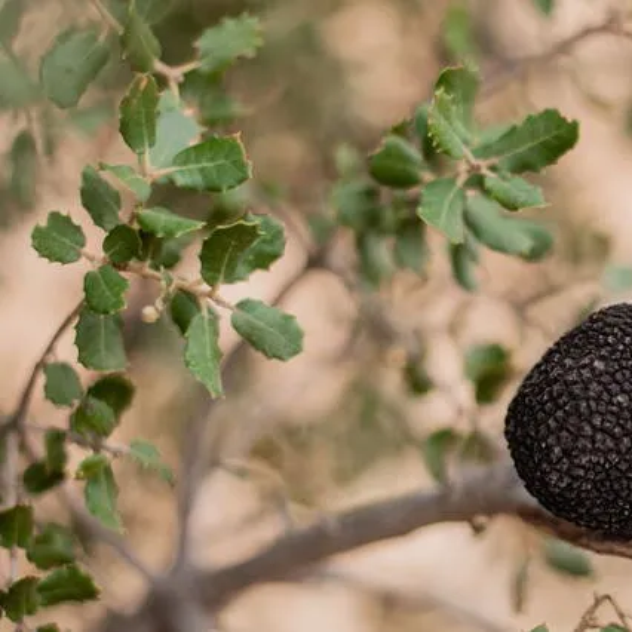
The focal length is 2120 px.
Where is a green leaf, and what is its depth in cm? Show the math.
Position in the image: (531, 143)
Endpoints: (475, 156), (577, 126)
Size in pixels = √((577 − 475)² + (156 − 126)²) = 106 px
True size ≈ 3.1 cm
Depth = focal length × true size ÷ size in pixels = 2120 × 3.1 ÷ 106 = 62.0 cm
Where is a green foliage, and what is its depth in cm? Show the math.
Position in the image: (205, 350)
Endpoints: (201, 310), (212, 396)
Size in pixels = √((212 − 201)² + (396 − 310)²) = 87 px
True size ≈ 2.3 cm
Depth = focal length × true size ÷ size in pixels = 2120 × 2.3 ÷ 87 = 56.0 cm
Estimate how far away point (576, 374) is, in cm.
56.7
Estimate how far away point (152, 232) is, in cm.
56.6
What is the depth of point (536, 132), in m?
0.611
